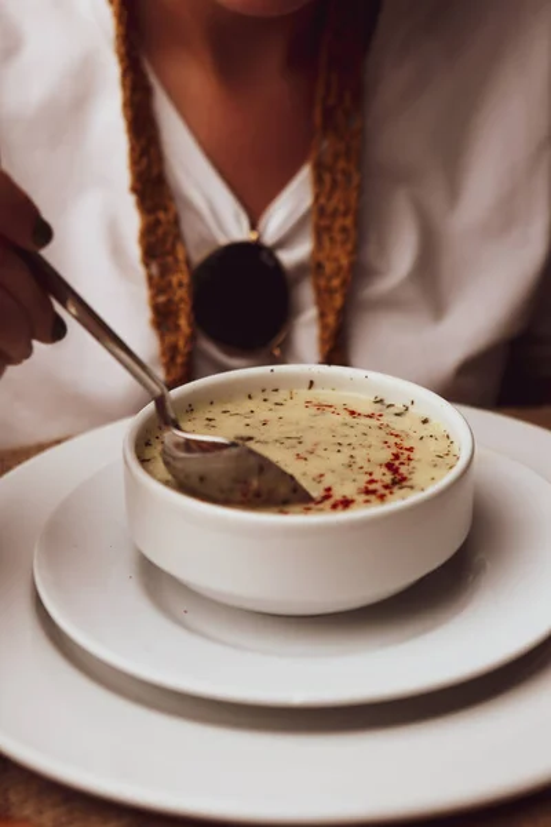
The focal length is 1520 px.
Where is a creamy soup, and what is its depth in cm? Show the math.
Position in the image: (327, 444)
Endpoints: (148, 436), (456, 461)
Span in pixels = sqrt((456 - 148)**2 + (461 - 436)**2) = 309 px
True span ~ 11.8 cm
Distance = focal length * true span / span in pixels = 1520 * 11.8 / 309 = 58.0 cm
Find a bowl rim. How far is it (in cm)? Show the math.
Position in the image: (302, 518)
Endpoints: (126, 461), (473, 450)
Span in pixels = sqrt((473 - 126)**2 + (461 - 450)**2) = 347 px
True span ~ 11.5 cm
Distance = focal length * true span / span in pixels = 1520 * 11.5 / 347 = 50.4 cm
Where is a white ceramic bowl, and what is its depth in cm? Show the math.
Position in the image: (300, 539)
Endpoints: (130, 525), (471, 506)
Span in pixels = sqrt((471 - 130)**2 + (525 - 506)**2) = 342 px
True span ~ 11.2 cm
Distance = focal length * true span / span in pixels = 1520 * 11.2 / 342 = 49.8 cm
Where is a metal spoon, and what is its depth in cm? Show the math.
Position in the image: (179, 445)
Endpoints: (19, 252), (265, 506)
Span in pixels = sqrt((265 - 19)**2 + (506 - 252)**2) = 354 px
True span ~ 12.3 cm
Distance = focal length * true span / span in pixels = 1520 * 12.3 / 354 = 52.8 cm
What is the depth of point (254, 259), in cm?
83.9
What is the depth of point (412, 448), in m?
0.573
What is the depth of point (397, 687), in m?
0.460
